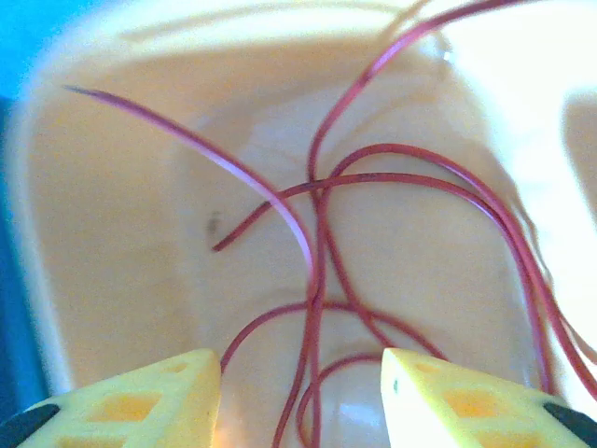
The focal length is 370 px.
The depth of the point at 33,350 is 11.7 cm.
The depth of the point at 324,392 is 15.9 cm.
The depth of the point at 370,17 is 11.0 cm.
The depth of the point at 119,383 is 7.2 cm.
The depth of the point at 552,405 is 6.4 cm.
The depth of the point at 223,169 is 15.6 cm.
